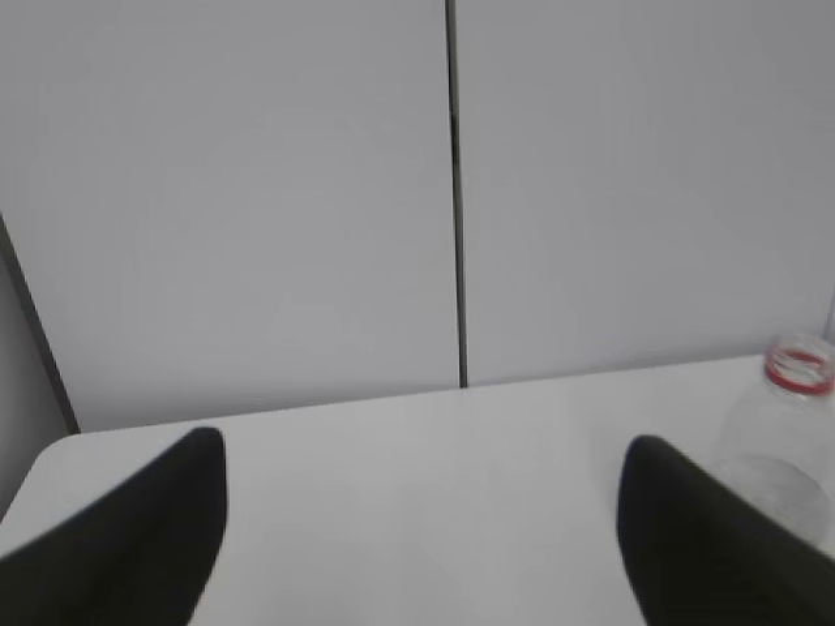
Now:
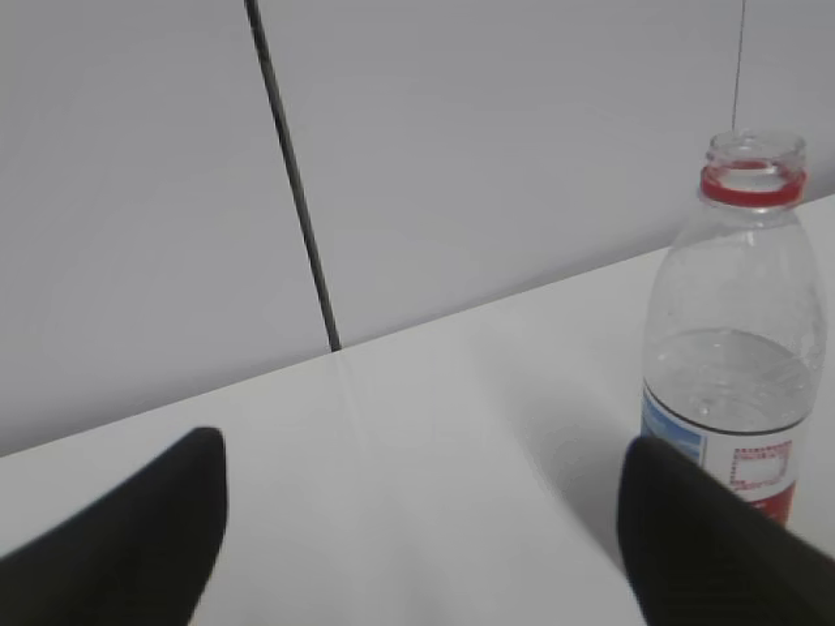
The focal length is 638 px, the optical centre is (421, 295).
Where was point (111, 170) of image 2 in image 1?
[406, 257]
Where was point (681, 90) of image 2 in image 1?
out of view
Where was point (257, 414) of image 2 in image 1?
[471, 453]
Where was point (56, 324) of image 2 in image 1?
[345, 354]
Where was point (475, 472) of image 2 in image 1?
hidden
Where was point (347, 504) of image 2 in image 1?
[534, 545]
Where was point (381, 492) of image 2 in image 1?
[561, 544]
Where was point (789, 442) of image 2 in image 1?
out of view
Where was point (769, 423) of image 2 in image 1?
out of view
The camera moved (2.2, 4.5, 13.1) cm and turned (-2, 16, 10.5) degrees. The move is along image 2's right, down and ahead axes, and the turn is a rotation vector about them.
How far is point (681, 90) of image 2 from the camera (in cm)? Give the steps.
Same point in image 1: out of view, so can't triangulate
Depth ~ 56.1 cm
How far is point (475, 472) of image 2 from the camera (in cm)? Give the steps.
Same point in image 1: hidden, so can't triangulate
Depth ~ 39.2 cm
